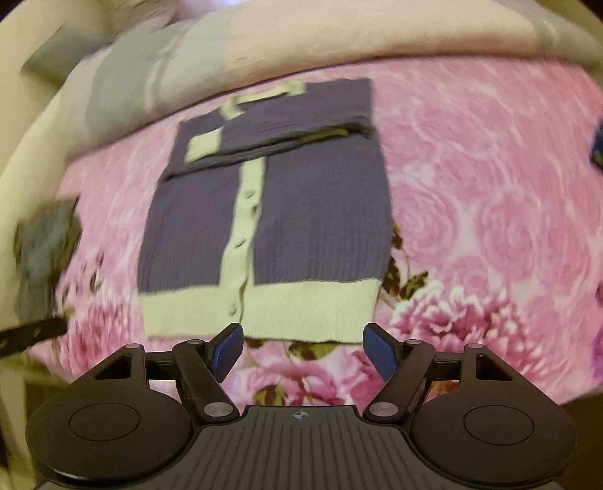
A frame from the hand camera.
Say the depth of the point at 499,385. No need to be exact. ~6 cm
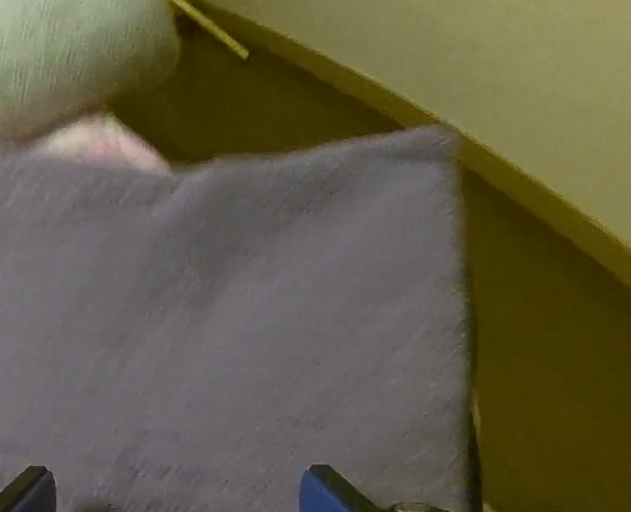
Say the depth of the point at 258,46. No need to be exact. ~181 cm
